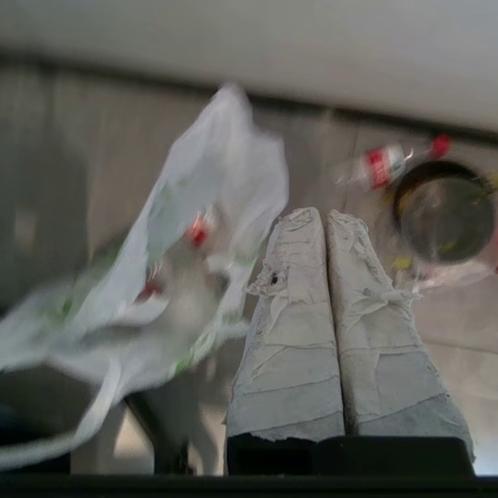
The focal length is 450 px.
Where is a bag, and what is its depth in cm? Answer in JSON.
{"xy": [68, 334], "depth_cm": 43.0}
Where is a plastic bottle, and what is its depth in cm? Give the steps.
Location: (381, 164)
Edges: (334, 182), (449, 145)
Size in the image = sqrt((449 - 334)^2 + (182 - 145)^2) = 121 px
Physical size: about 20.5 cm
Depth = focal length * physical size / size in the image = 450 * 20.5 / 121 = 76.2 cm
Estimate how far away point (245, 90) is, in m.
0.791
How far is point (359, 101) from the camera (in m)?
0.757
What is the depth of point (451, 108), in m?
0.730
